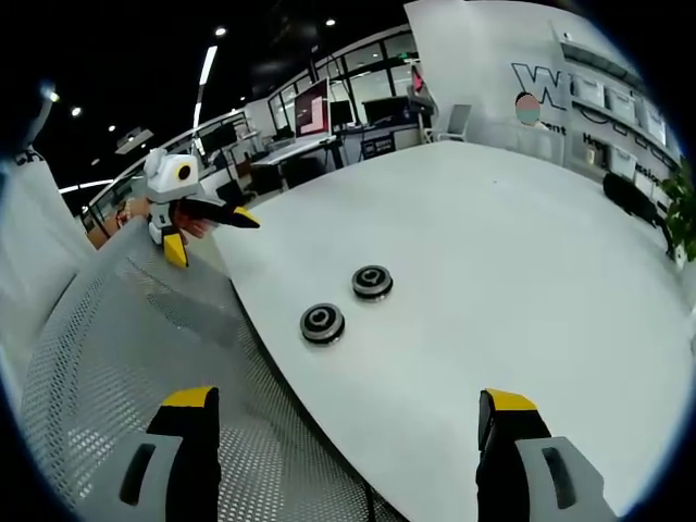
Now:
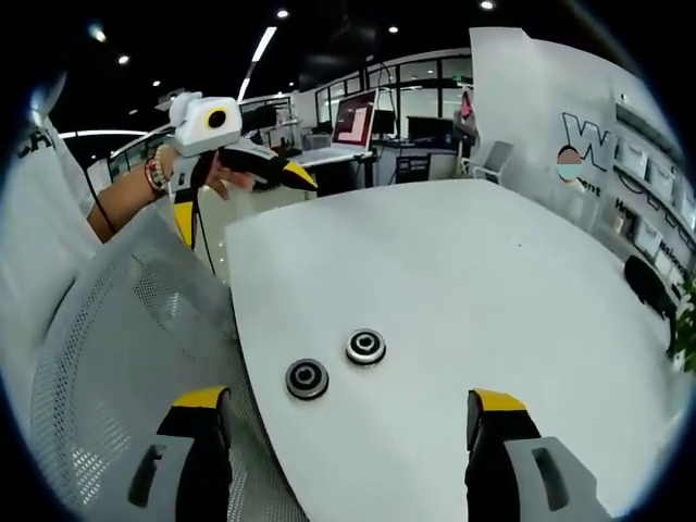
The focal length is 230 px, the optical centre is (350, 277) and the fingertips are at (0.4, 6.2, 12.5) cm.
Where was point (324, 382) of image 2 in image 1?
[339, 320]
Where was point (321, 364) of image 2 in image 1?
[333, 305]
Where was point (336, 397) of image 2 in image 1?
[353, 335]
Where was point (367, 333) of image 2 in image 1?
[371, 268]
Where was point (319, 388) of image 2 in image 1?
[335, 327]
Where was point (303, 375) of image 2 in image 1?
[318, 318]
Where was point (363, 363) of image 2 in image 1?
[372, 296]
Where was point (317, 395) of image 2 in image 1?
[334, 335]
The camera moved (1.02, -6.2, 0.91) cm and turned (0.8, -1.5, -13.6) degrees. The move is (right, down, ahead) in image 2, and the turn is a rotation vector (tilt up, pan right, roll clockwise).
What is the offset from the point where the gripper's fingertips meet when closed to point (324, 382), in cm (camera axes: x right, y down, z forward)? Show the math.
Same point in image 1: (339, 320)
Lens distortion: too large to triangulate
Estimated depth ≈ 20.3 cm
Right of the camera ≈ -2.5 cm
Down from the camera ≈ 10.0 cm
From the fingertips = (right, down, depth) - fingertips = (-2.5, 10.0, 20.3) - (0.4, 6.2, 12.5) = (-2.9, 3.8, 7.8) cm
Between the fingers? no
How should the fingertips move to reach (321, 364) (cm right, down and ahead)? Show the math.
Same point in image 1: (333, 305)
Lens distortion: too large to triangulate
Estimated depth ≈ 21.7 cm
Right of the camera ≈ -2.9 cm
Down from the camera ≈ 8.8 cm
From the fingertips = (right, down, depth) - fingertips = (-2.9, 8.8, 21.7) - (0.4, 6.2, 12.5) = (-3.3, 2.6, 9.2) cm
Between the fingers? no
